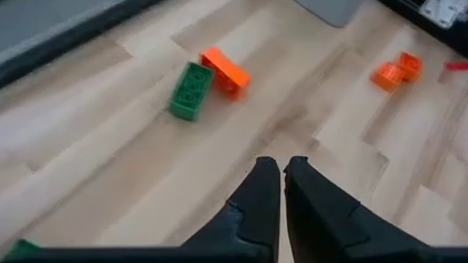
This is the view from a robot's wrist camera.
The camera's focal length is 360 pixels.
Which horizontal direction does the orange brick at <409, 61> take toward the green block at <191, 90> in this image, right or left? left
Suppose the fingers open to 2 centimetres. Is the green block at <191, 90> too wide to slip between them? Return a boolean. true
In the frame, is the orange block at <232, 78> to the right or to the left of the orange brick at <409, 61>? left
